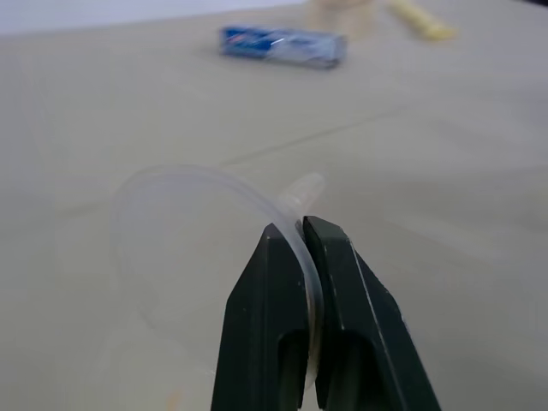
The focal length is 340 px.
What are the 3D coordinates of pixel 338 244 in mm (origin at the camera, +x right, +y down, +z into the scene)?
(14, 8, 72)

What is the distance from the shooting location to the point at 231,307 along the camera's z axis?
62 mm

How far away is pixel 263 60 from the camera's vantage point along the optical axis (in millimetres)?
410

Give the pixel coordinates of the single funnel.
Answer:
[189,223]

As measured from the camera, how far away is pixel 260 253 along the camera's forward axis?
0.070 meters

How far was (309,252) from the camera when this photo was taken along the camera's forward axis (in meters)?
0.075

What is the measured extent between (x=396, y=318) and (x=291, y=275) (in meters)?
0.021

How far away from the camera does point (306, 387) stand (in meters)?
0.072

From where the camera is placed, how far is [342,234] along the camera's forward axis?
0.076m

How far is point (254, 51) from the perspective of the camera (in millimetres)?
422

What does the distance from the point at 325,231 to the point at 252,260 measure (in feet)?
0.061

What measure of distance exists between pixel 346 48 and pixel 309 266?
44.8cm

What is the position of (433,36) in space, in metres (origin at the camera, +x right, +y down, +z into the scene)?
(0.240, -0.256, 0.498)

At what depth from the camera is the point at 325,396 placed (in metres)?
0.067
